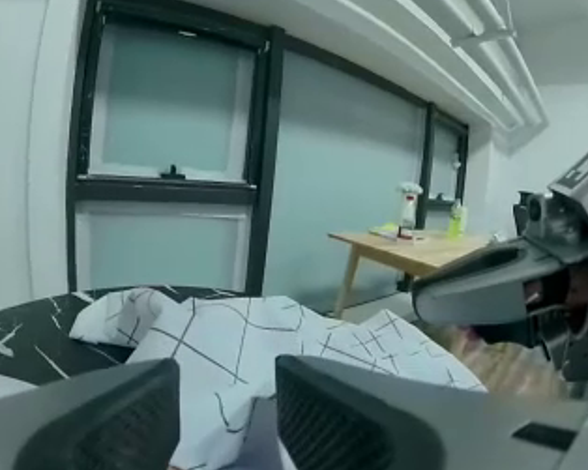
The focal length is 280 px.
Comparing how far the surface at (44, 206) and the surface at (465, 309) are from the camera, the farther is the surface at (44, 206).
From the lens, the surface at (195, 145) is about 123cm away.
The distance separating the surface at (429, 193) and the surface at (73, 19) is roughly 287cm.
The surface at (44, 206) lies at a distance from the surface at (105, 283) of about 58cm.
Of the two, the surface at (73, 19) and the surface at (206, 220), the farther is the surface at (206, 220).
